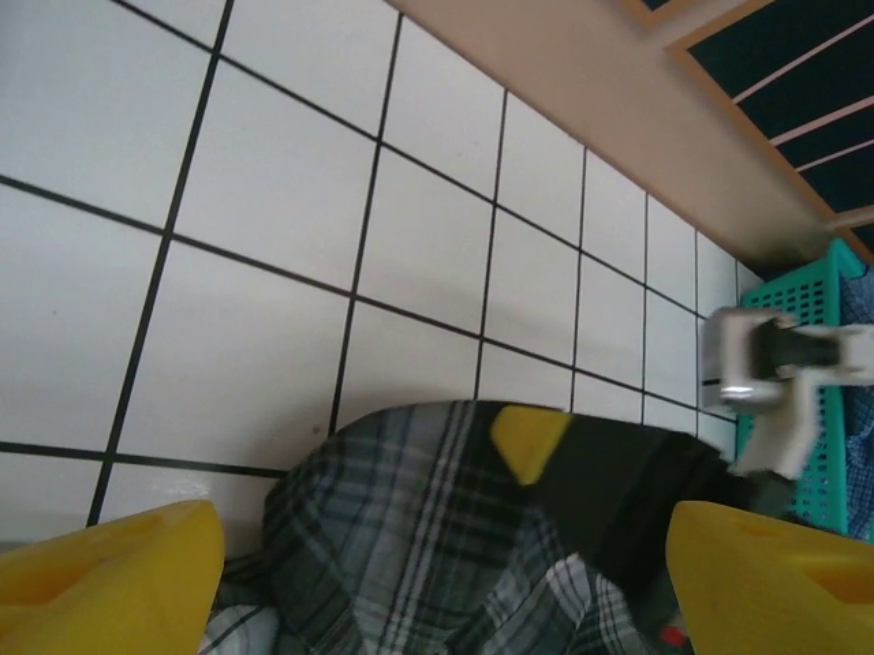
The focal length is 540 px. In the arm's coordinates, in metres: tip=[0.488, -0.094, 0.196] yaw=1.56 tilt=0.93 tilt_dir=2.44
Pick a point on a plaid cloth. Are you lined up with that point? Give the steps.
Plaid cloth: pixel (407, 545)
Where the gripper would land if lowered vertically: (161, 475)
Gap right in the picture ≈ 0.093 m
Gap up in the picture ≈ -0.031 m
Picture right, in the arm's axes = (cos(yaw), sin(yaw)) = (cos(1.56), sin(1.56)) = (0.011, 1.000)
Picture up, in the arm's axes = (-sin(yaw), cos(yaw)) = (-1.000, 0.011)
Move = gap right × picture right + gap up × picture up = 0.093 × (0.011, 1.000) + (-0.031) × (-1.000, 0.011) = (0.032, 0.093) m
Goal = tip + move = (0.488, -0.094) + (0.032, 0.093) = (0.520, -0.001) m
Distance to move = √(0.032² + 0.093²) = 0.098 m
Lined up (within 0.02 m)? 0.098 ≥ 0.02, so no
